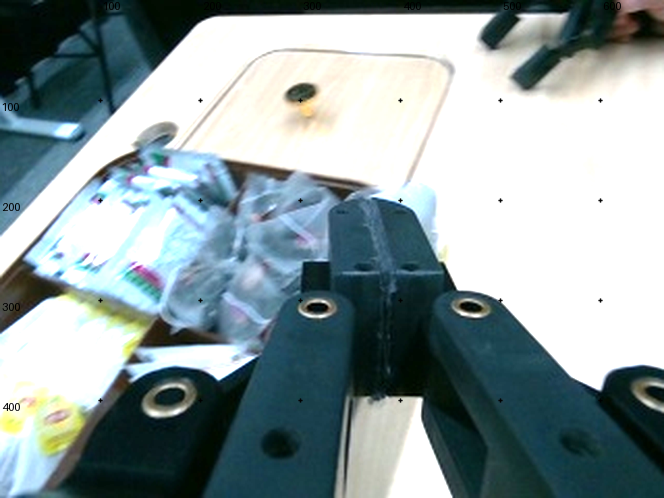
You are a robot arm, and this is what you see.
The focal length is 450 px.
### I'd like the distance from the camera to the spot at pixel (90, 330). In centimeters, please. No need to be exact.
31

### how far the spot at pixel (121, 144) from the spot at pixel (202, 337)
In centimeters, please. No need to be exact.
33

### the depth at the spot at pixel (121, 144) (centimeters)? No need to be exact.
50

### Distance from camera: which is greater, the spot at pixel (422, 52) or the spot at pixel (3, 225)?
spot at pixel (3, 225)

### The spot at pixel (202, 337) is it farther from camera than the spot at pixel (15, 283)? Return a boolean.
False

